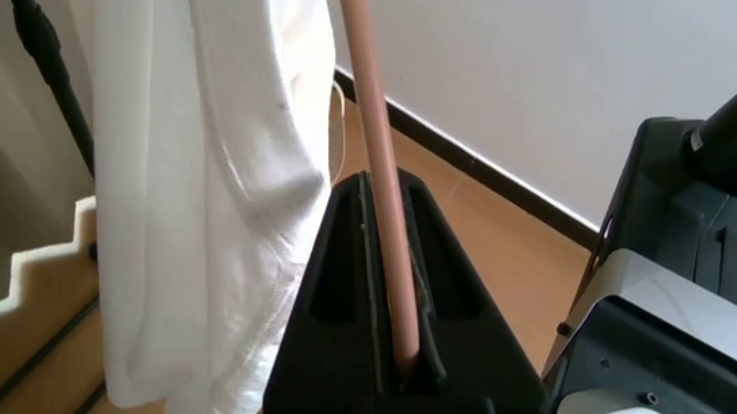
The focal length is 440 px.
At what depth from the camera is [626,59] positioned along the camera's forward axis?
104.9 centimetres

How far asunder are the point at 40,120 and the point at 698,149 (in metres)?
1.020

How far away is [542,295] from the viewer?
1.348 meters

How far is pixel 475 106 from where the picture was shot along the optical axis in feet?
4.401

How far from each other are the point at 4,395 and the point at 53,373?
9.5 centimetres

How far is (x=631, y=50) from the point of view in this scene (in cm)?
103.3

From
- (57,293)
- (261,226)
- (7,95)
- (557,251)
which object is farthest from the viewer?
(557,251)

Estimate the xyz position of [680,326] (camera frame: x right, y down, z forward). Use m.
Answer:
(0.234, 0.090, 0.339)

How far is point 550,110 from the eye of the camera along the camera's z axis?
4.044 ft

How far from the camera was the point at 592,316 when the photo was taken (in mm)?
352

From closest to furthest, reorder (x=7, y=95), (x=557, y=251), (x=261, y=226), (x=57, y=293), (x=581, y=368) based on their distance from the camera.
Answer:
(x=261, y=226) < (x=581, y=368) < (x=7, y=95) < (x=57, y=293) < (x=557, y=251)

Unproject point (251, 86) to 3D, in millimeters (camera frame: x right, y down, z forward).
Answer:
(-38, -39, 140)

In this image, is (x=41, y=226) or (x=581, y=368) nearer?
(x=581, y=368)

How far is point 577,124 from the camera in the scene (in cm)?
121.9

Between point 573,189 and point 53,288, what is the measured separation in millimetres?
1454

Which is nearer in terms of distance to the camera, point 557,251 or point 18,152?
point 18,152

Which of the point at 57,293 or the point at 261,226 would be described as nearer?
the point at 261,226

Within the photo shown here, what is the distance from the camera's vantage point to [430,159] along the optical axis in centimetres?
156.1

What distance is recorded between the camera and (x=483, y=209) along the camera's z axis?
149.4cm

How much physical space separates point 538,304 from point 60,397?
1251mm

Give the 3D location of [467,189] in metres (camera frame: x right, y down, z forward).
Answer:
(0.339, -0.061, 1.531)

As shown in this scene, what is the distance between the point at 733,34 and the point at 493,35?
1.612ft

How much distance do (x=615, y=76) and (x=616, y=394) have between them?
978 mm
